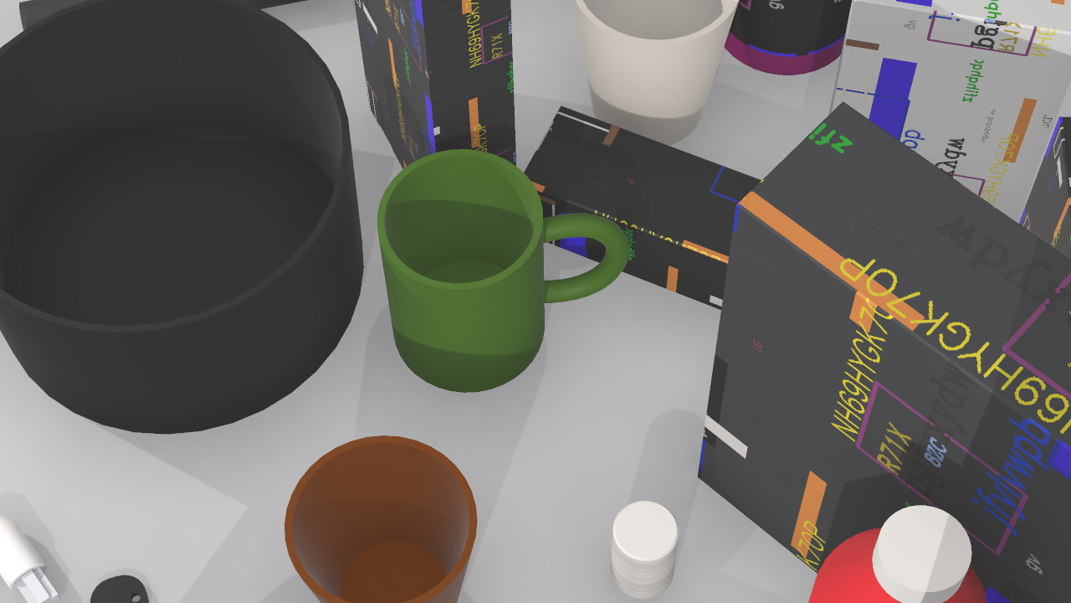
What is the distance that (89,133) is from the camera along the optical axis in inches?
35.88

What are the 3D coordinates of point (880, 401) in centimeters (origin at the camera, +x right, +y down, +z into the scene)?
(11.8, 3.4, 67.2)

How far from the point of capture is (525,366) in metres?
0.861

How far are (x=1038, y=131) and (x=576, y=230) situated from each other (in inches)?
7.57

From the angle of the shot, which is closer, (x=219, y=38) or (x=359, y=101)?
(x=219, y=38)

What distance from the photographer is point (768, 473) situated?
2.562ft

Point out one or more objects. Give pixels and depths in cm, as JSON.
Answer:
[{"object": "mug", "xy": [473, 240], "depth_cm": 87.2}, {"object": "cup", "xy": [381, 523], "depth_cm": 80.8}]

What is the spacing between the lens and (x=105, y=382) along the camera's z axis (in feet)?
2.654

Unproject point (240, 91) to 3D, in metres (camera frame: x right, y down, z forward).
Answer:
(-0.135, -0.096, 0.902)

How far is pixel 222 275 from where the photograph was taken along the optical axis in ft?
2.904

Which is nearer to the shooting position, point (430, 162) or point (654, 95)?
point (430, 162)

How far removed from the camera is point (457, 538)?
2.558 feet

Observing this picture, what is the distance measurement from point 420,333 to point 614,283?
0.106 m

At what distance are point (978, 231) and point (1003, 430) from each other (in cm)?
6.7

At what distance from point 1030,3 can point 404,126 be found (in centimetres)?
27.7

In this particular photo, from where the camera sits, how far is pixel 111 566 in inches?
32.29

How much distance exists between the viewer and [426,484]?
77.9 centimetres

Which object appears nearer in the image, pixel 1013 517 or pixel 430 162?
pixel 1013 517
